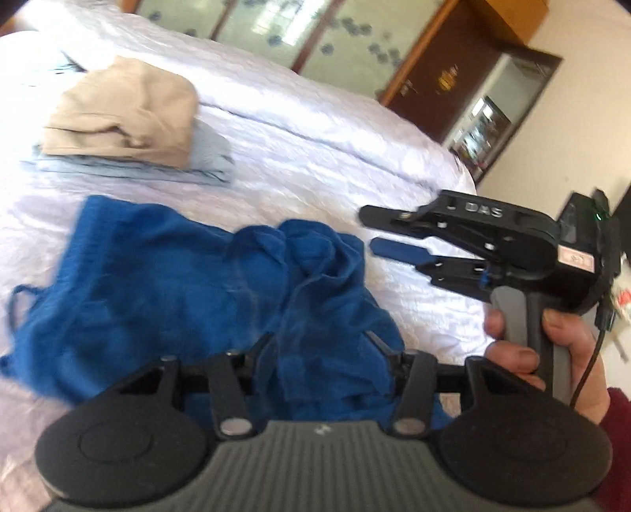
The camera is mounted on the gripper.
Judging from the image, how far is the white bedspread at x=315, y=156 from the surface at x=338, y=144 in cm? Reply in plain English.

The direct distance between the white bedspread at x=315, y=156 and the surface at x=338, y=144 works out to 15.0 centimetres.

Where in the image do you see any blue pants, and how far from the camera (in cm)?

x=188, y=283, 20.3 centimetres

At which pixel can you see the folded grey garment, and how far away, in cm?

x=204, y=160, 33.6 centimetres

